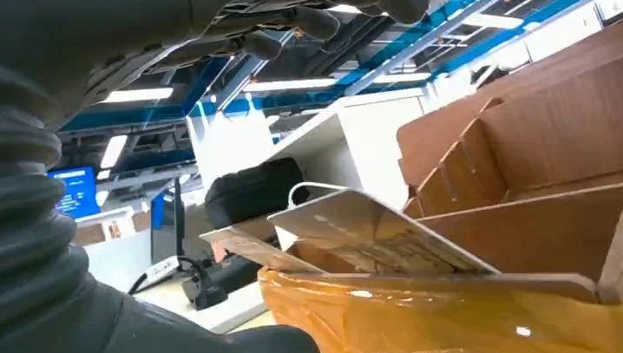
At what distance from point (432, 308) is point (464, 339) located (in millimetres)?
12

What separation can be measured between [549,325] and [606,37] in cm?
17.6

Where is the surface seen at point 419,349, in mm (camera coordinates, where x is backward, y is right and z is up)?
(-120, 36, -57)

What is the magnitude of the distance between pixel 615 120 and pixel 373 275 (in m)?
0.15

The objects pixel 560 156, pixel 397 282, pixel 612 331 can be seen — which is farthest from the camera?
pixel 560 156

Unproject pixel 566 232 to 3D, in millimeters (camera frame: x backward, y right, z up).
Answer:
(-110, 79, -17)

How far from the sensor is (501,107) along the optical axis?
217 mm

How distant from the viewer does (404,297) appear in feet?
0.40

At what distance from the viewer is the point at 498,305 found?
0.09 m

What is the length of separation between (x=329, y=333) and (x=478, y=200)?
11.4cm

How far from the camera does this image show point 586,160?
0.623 feet

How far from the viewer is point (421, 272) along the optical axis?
0.381 feet

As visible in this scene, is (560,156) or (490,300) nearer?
(490,300)

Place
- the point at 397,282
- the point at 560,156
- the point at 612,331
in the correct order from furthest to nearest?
the point at 560,156 → the point at 397,282 → the point at 612,331

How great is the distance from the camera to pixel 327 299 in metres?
0.16

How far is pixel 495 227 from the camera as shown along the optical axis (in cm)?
12.9

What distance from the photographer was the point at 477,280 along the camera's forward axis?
9.5 centimetres

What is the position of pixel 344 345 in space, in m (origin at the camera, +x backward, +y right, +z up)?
(-0.159, 0.014, -0.073)

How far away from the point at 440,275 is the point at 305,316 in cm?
9.1

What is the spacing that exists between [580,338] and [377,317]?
7.1 cm

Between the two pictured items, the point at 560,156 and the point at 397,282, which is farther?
the point at 560,156

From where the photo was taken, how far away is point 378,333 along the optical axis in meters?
0.14

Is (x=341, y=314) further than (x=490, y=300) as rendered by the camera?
Yes
